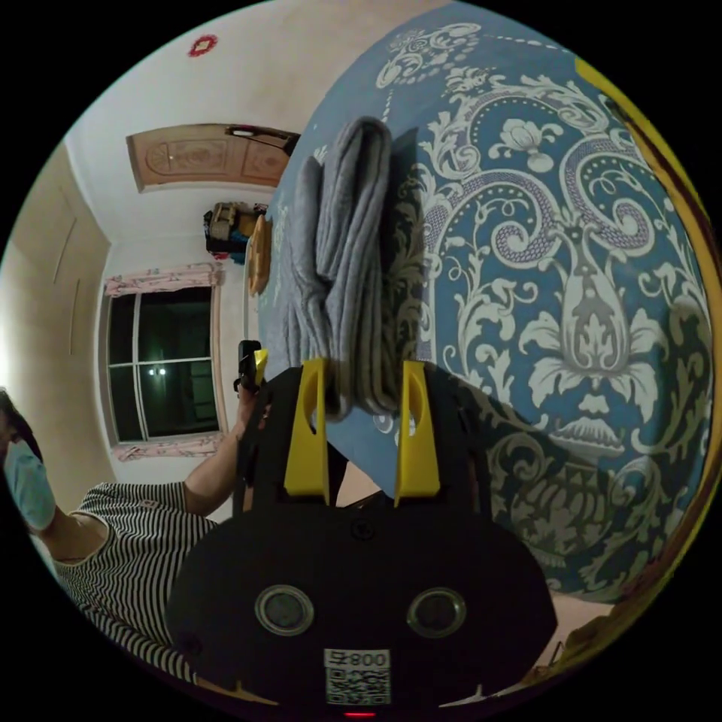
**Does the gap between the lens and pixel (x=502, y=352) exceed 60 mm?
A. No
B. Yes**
B. Yes

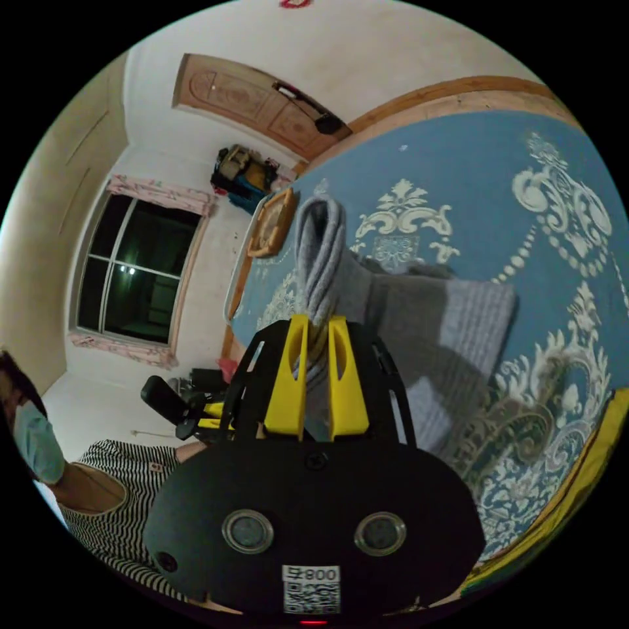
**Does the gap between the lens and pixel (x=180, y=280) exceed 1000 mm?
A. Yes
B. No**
A. Yes

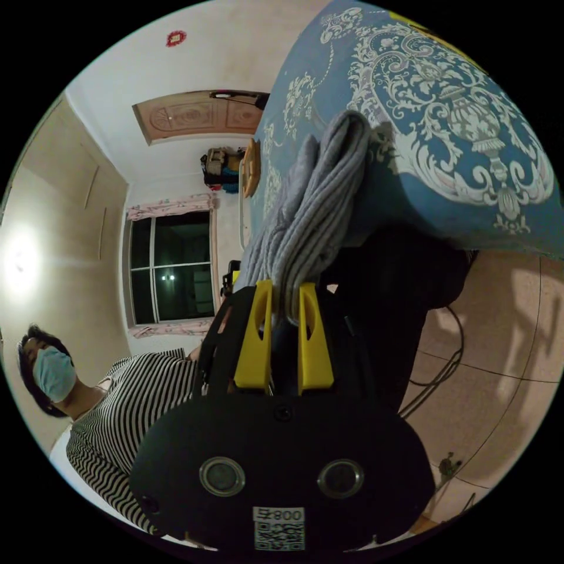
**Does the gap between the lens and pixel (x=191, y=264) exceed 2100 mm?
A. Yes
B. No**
A. Yes

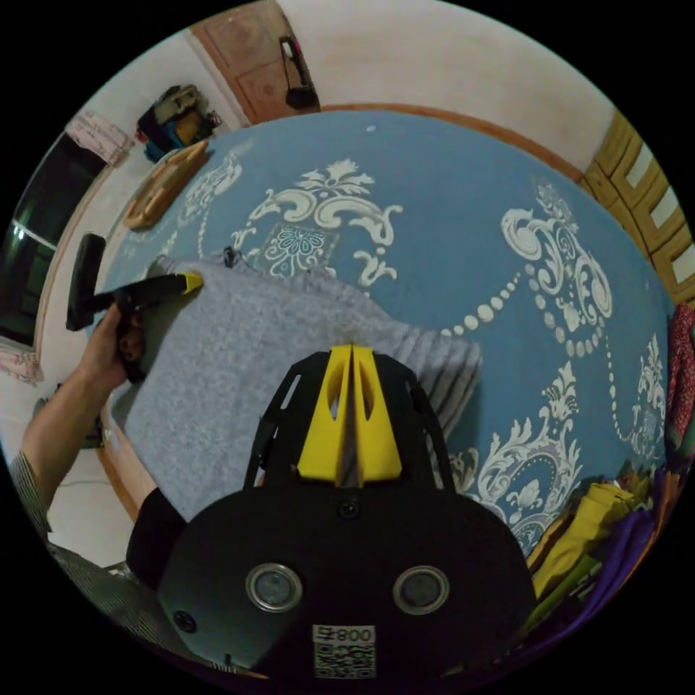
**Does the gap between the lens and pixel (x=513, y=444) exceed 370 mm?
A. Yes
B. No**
B. No

